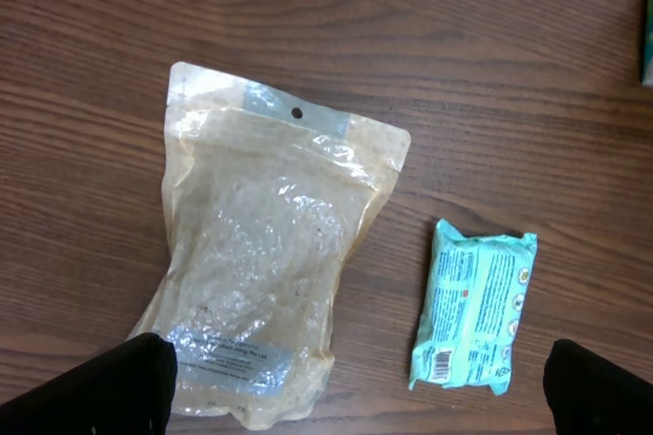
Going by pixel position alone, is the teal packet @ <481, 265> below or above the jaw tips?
above
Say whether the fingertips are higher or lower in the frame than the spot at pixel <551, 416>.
higher
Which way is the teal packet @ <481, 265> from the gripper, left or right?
right
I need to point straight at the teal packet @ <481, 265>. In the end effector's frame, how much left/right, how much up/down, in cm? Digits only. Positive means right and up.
8.9, -7.8
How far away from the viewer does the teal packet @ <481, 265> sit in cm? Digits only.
27.5
